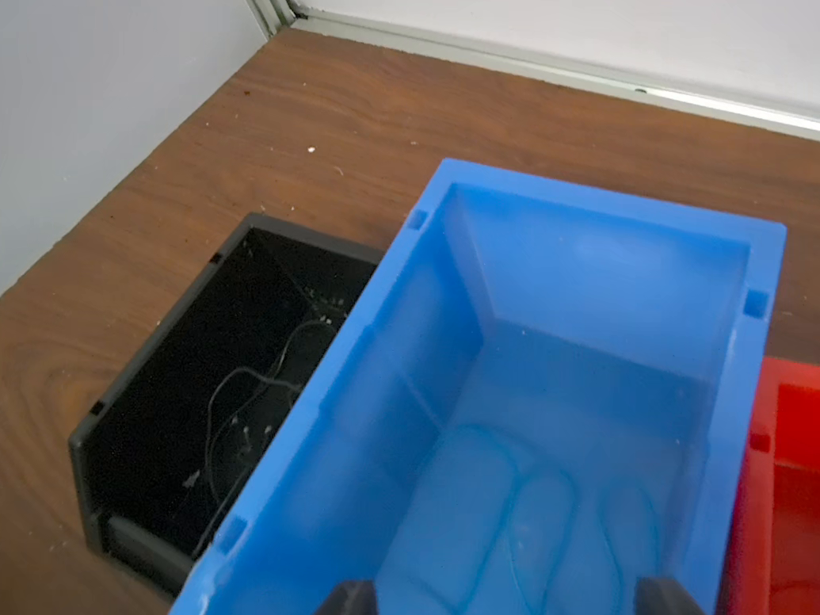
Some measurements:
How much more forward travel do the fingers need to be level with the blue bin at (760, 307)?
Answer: 4.7 in
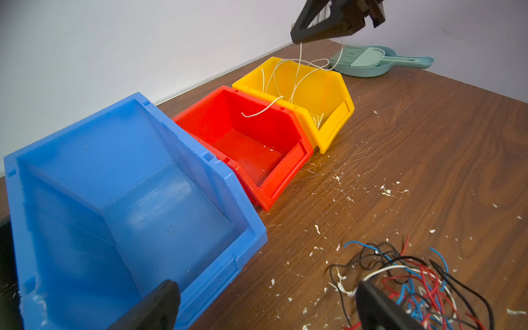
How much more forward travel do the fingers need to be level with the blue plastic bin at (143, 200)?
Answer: 7.1 in
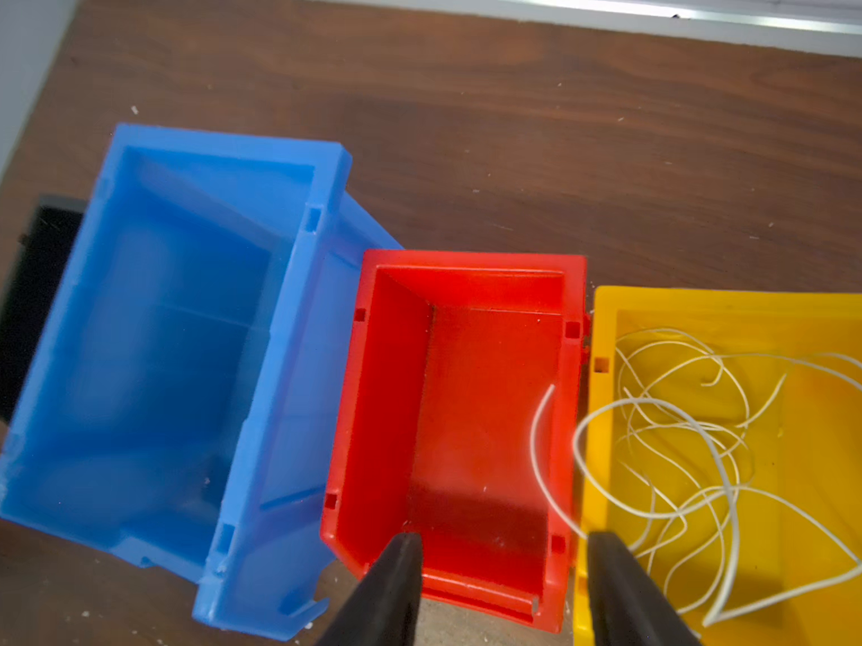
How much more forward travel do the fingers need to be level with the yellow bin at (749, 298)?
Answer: 3.9 in
